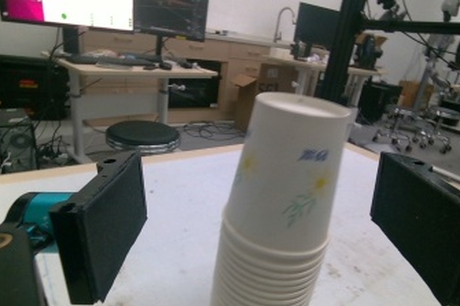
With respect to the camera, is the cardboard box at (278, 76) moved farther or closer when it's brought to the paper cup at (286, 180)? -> Closer
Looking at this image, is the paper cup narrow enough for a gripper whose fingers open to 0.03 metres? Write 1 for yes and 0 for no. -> 0
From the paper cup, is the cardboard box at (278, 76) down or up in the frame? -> Up
